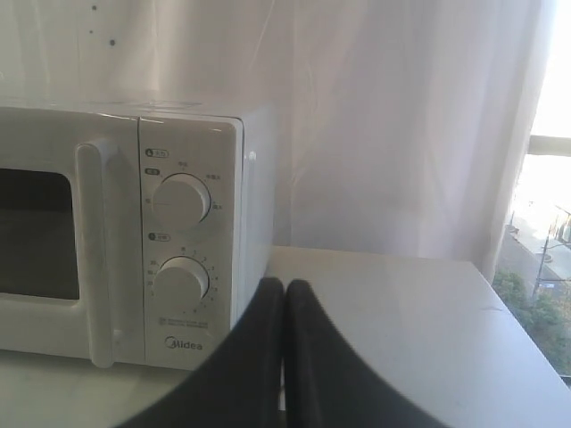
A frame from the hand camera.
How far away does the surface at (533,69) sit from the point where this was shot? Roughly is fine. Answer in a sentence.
The depth is 24in.

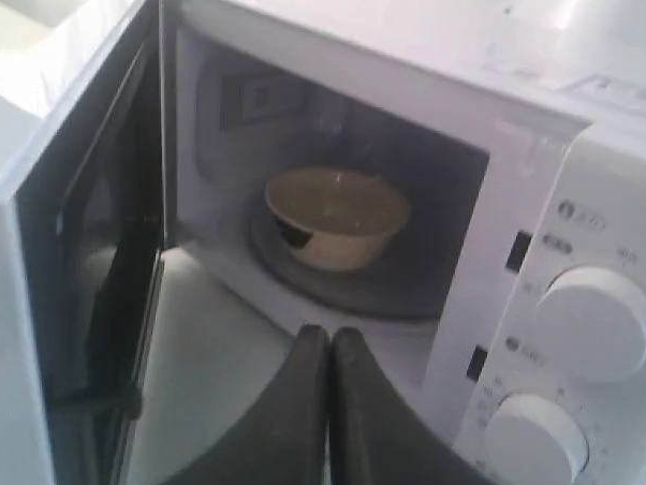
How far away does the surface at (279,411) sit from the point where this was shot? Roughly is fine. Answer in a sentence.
The depth is 3in.

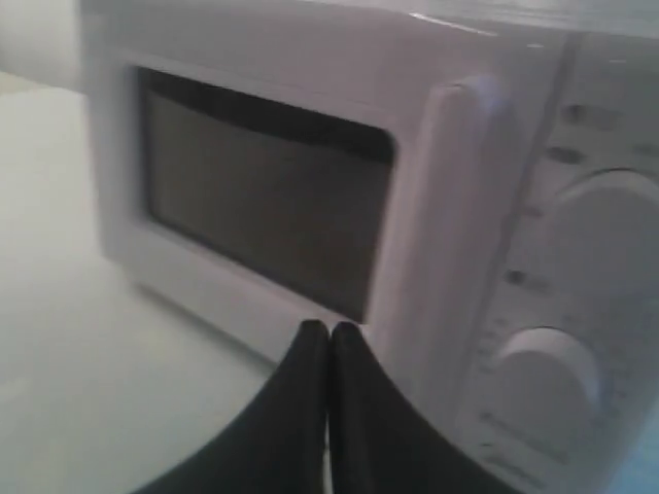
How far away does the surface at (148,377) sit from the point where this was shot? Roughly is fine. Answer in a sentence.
The depth is 14in.

